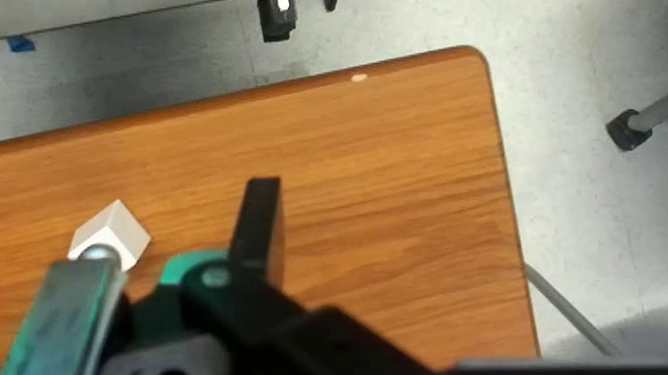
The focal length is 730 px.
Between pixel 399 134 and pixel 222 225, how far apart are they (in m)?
0.137

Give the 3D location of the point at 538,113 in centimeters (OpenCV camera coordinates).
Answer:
(37.5, -13.6, 131.2)

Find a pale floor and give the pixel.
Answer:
[580,292]

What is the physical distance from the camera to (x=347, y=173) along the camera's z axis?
0.506 m

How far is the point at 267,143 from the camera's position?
1.622 ft

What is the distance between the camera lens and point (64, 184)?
481mm

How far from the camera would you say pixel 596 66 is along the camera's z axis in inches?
51.66

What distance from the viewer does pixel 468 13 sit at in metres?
1.262

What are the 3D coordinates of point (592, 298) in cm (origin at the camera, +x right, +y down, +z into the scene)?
(49.2, 20.9, 139.0)

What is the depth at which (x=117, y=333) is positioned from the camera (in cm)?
10.9

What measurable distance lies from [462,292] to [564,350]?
96.3cm

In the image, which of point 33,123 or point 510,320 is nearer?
point 510,320

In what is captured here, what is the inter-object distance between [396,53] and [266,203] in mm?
1146

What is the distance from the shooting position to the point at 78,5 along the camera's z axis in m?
0.508

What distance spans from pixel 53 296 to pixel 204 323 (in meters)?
0.022

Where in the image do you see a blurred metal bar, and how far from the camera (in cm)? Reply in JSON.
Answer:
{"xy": [41, 370], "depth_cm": 9.7}

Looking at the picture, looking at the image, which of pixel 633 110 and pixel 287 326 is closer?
pixel 287 326

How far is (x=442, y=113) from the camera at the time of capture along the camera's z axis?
508 millimetres

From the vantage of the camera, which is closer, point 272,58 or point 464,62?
point 464,62
